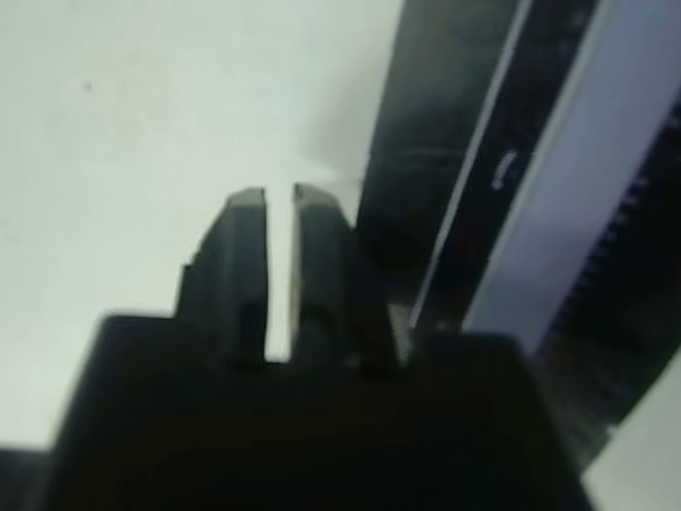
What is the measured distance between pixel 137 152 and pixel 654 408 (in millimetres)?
153

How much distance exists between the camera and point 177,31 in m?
0.123

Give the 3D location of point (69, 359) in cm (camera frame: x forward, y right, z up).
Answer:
(25.2, -14.9, -5.8)

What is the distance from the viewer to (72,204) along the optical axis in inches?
7.20

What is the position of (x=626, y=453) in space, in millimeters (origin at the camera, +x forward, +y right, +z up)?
(121, 65, -45)

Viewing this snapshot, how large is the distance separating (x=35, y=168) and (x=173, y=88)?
0.313 ft

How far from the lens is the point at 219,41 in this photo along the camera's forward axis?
0.387ft

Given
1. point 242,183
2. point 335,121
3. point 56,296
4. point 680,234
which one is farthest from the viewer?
point 56,296

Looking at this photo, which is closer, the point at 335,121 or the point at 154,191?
the point at 335,121

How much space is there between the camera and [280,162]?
0.127 meters

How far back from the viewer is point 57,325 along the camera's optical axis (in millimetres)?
239

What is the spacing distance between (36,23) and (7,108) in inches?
1.84

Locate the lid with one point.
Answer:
(598, 136)

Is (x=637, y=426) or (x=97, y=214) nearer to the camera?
(x=637, y=426)

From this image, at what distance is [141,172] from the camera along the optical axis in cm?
15.4

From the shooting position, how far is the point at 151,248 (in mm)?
171

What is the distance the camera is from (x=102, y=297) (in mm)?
205
